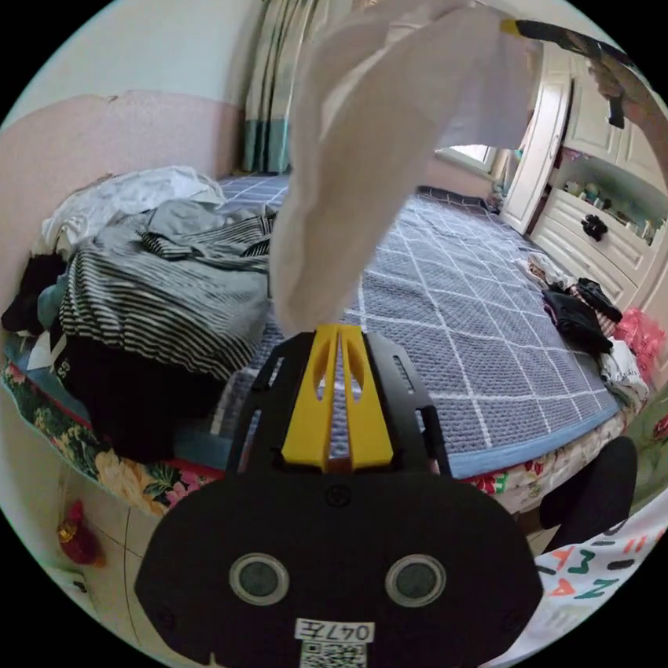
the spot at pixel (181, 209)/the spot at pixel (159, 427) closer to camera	the spot at pixel (159, 427)
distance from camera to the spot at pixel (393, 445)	6.6 cm
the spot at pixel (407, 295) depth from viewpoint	47.5 cm
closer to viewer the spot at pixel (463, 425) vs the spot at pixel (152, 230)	the spot at pixel (152, 230)
